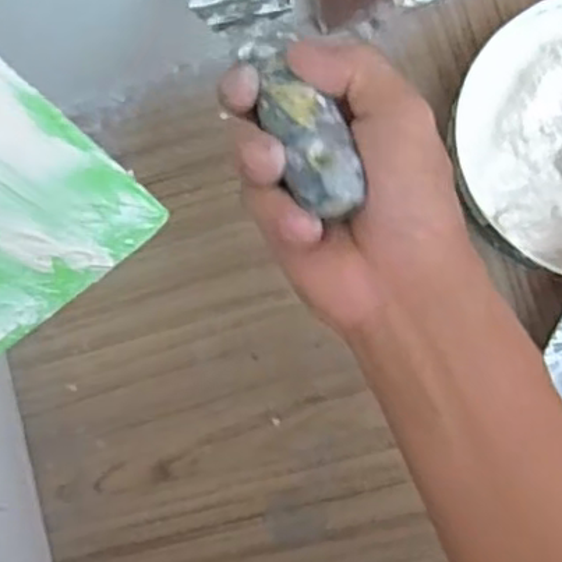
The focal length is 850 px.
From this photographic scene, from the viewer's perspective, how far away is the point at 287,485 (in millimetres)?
565

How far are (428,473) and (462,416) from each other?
0.03 metres

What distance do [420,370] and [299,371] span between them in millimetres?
246

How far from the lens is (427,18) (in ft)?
1.90

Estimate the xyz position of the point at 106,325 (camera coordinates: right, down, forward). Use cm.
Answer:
(-11.9, 3.0, 57.2)

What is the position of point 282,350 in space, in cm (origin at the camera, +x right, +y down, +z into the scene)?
(0.0, 4.6, 57.2)

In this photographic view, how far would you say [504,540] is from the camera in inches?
12.50

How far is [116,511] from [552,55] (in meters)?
0.41

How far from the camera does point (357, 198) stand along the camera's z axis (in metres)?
0.32

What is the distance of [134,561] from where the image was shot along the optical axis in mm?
570

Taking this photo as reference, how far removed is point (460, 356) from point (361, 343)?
0.04m

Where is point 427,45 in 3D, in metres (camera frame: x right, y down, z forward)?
(0.097, -0.158, 0.578)

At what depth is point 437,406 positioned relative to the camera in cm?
32.7

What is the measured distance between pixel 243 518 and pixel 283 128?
1.046 feet

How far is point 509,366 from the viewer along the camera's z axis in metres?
0.32

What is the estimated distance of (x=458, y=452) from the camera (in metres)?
0.33

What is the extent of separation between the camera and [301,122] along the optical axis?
1.102 ft
